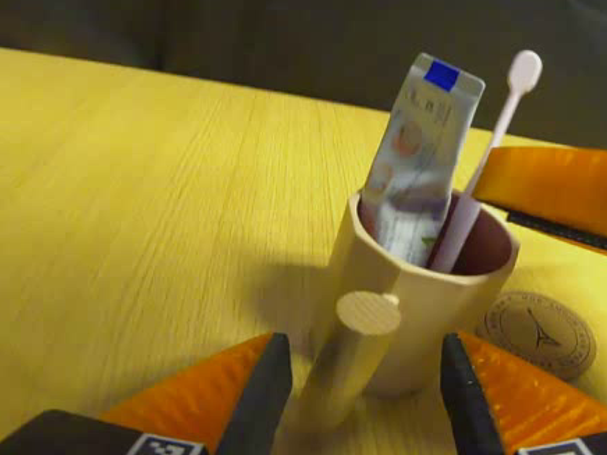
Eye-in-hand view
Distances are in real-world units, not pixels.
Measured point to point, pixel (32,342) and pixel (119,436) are 147 millimetres apart.
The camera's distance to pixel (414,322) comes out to 167 millimetres.
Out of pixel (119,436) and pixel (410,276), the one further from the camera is pixel (410,276).
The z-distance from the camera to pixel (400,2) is 418 millimetres.
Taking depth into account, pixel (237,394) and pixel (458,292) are 89 millimetres apart.
